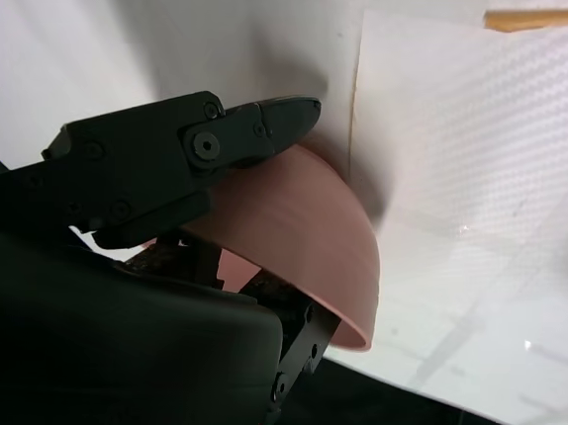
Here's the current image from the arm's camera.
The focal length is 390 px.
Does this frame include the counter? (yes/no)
Yes.
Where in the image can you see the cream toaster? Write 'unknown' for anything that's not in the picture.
unknown
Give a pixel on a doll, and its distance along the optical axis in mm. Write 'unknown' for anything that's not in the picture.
unknown
